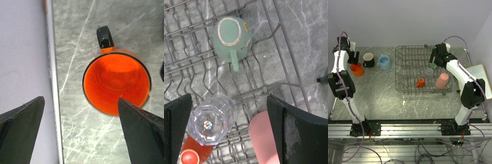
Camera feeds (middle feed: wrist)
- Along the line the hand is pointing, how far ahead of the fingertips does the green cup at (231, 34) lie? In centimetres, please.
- around 12.9 centimetres
